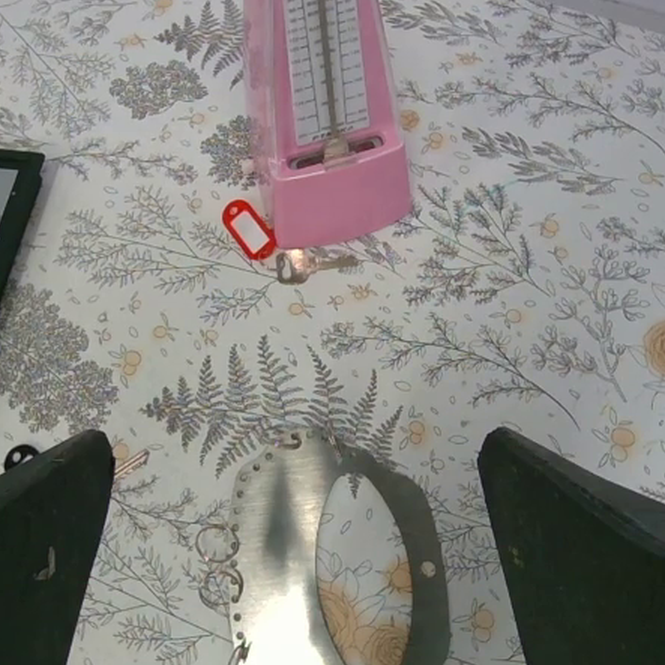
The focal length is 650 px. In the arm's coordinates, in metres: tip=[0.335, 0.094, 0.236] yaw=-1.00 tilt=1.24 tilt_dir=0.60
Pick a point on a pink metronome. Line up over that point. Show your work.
Pink metronome: pixel (330, 156)
Where the gripper would land: (338, 543)
Offset right in the image ≈ 0.005 m
Offset up in the image ≈ 0.207 m
Image right, in the arm's axes = (cos(yaw), sin(yaw)) = (cos(-1.00), sin(-1.00)) = (0.540, -0.841)
Image up, in the arm's axes = (-sin(yaw), cos(yaw)) = (0.841, 0.540)
Move = offset right * image right + offset up * image up = 0.005 * (0.540, -0.841) + 0.207 * (0.841, 0.540) = (0.177, 0.108) m
Goal = tip + move = (0.335, 0.094) + (0.177, 0.108) = (0.512, 0.202) m
Distance to move = sqrt(0.177^2 + 0.108^2) = 0.207 m
Lined up already (within 0.02 m)? 0.207 >= 0.02, so no
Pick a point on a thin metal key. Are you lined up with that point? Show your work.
Thin metal key: pixel (299, 261)
Where the gripper would land: (338, 543)
Offset right in the image ≈ -0.020 m
Offset up in the image ≈ 0.178 m
Image right, in the arm's axes = (cos(yaw), sin(yaw)) = (cos(-1.00), sin(-1.00)) = (0.540, -0.841)
Image up, in the arm's axes = (-sin(yaw), cos(yaw)) = (0.841, 0.540)
Move = offset right * image right + offset up * image up = -0.020 * (0.540, -0.841) + 0.178 * (0.841, 0.540) = (0.139, 0.113) m
Goal = tip + move = (0.335, 0.094) + (0.139, 0.113) = (0.474, 0.207) m
Distance to move = sqrt(0.139^2 + 0.113^2) = 0.179 m
Lined up (within 0.02 m)? 0.179 >= 0.02, so no
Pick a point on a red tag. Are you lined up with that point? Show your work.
Red tag: pixel (251, 231)
Where the gripper would land: (338, 543)
Offset right in the image ≈ -0.052 m
Offset up in the image ≈ 0.200 m
Image right, in the arm's axes = (cos(yaw), sin(yaw)) = (cos(-1.00), sin(-1.00)) = (0.540, -0.841)
Image up, in the arm's axes = (-sin(yaw), cos(yaw)) = (0.841, 0.540)
Move = offset right * image right + offset up * image up = -0.052 * (0.540, -0.841) + 0.200 * (0.841, 0.540) = (0.140, 0.152) m
Goal = tip + move = (0.335, 0.094) + (0.140, 0.152) = (0.475, 0.246) m
Distance to move = sqrt(0.140^2 + 0.152^2) = 0.207 m
Lined up (within 0.02 m)? 0.207 >= 0.02, so no
